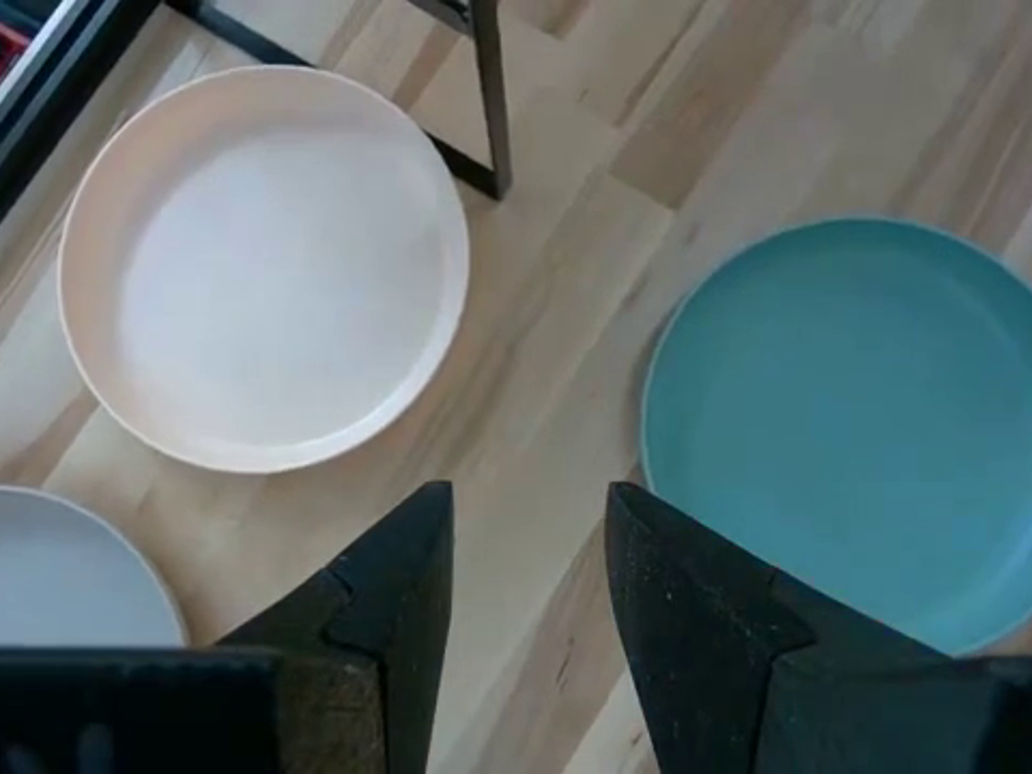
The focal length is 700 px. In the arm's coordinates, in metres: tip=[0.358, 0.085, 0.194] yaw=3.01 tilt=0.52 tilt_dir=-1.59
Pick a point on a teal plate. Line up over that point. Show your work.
Teal plate: at (873, 441)
Going straight down, the gripper lands at: (530, 512)
Offset right in the picture ~ 0.151 m
Offset up in the picture ~ 0.030 m
Picture right, in the arm's axes = (cos(yaw), sin(yaw)) = (cos(3.01), sin(3.01)) = (-0.991, 0.131)
Picture up, in the arm's axes = (-sin(yaw), cos(yaw)) = (-0.131, -0.991)
Move = offset right * picture right + offset up * picture up = 0.151 * (-0.991, 0.131) + 0.030 * (-0.131, -0.991) = (-0.154, -0.010) m
New position = tip + move = (0.358, 0.085) + (-0.154, -0.010) = (0.204, 0.075) m
Length of the move = sqrt((-0.154)**2 + (-0.010)**2) = 0.154 m
Lined up to begin with (within 0.02 m)? 0.154 >= 0.02, so no
